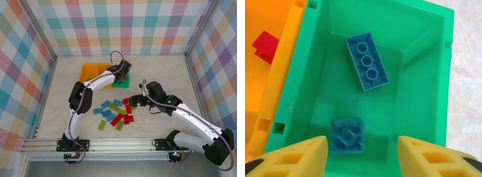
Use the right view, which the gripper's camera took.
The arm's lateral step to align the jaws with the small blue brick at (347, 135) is 1.4 centimeters to the left.
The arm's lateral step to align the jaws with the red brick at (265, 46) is 9.3 centimeters to the left.
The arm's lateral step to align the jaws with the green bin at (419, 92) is 5.4 centimeters to the right.
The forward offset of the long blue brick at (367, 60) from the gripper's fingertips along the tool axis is 9.6 centimeters.
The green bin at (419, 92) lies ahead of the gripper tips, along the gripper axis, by 5.5 centimeters.
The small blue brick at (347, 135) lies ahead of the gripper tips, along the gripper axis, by 4.4 centimeters.
